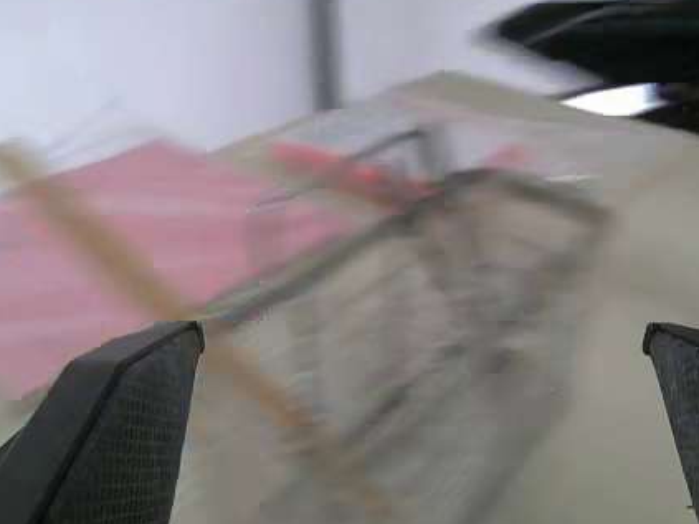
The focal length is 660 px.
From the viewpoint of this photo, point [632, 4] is 256 millimeters away.
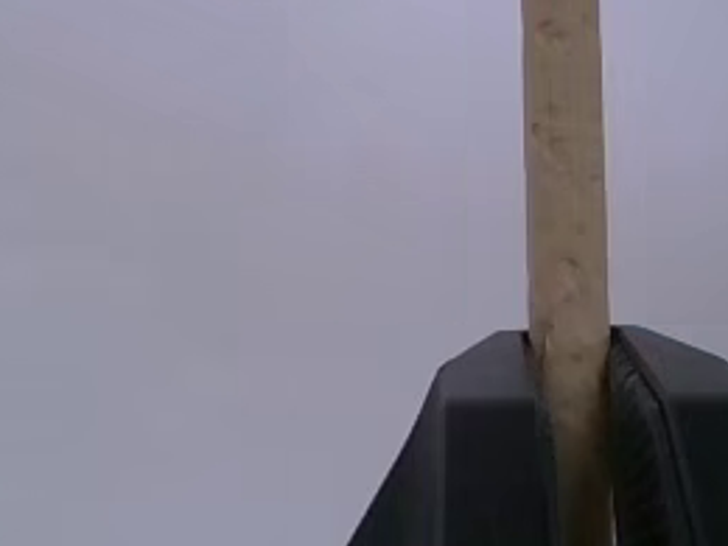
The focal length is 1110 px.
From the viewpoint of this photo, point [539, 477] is 70 millimeters away.
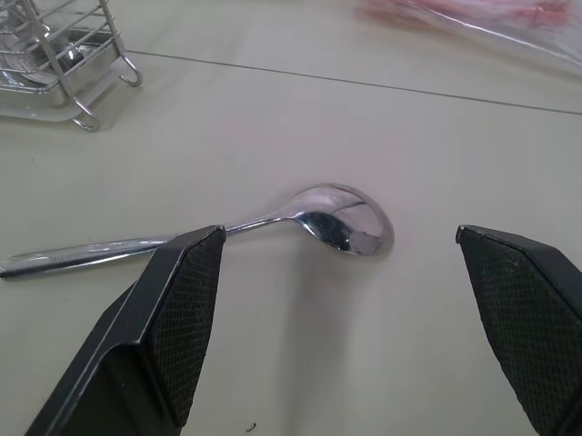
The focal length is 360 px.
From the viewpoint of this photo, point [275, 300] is 135 millimeters away.
